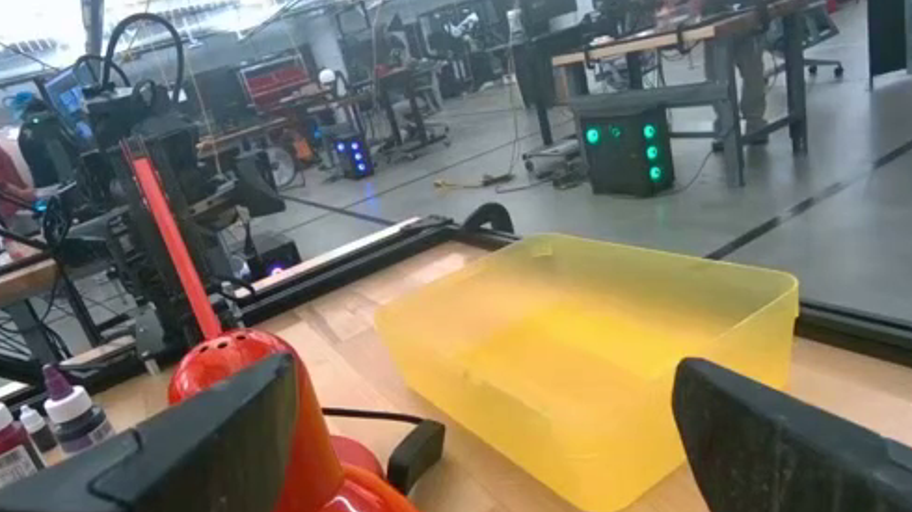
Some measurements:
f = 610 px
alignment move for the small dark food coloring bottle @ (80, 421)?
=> Left 26.2 cm, down 17.8 cm
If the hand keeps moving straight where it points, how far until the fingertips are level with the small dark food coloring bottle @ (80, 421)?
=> 27.3 cm
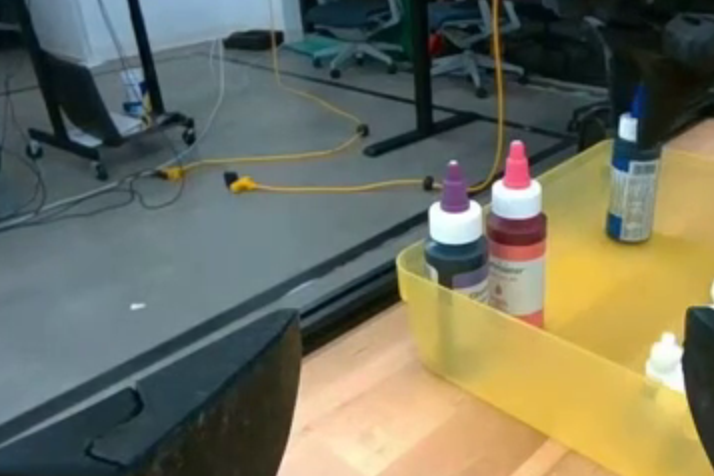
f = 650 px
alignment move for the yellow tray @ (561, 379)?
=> Right 4.8 cm, down 11.4 cm
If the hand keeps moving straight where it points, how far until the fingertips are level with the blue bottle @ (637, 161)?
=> 35.6 cm
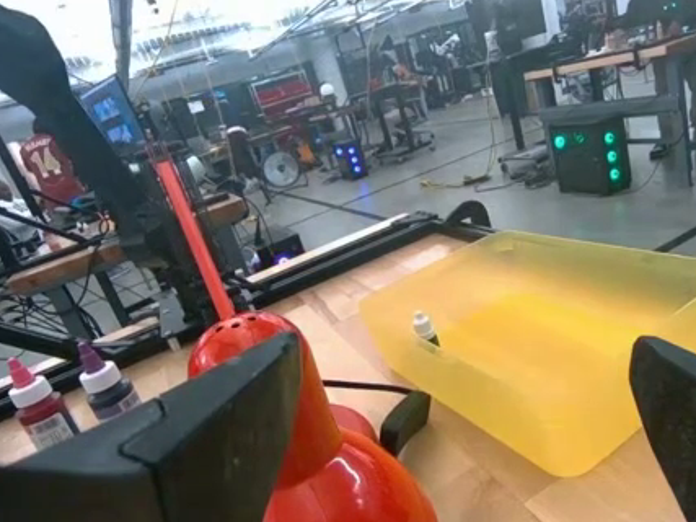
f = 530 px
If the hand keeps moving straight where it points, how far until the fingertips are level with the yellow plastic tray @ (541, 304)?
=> 38.8 cm
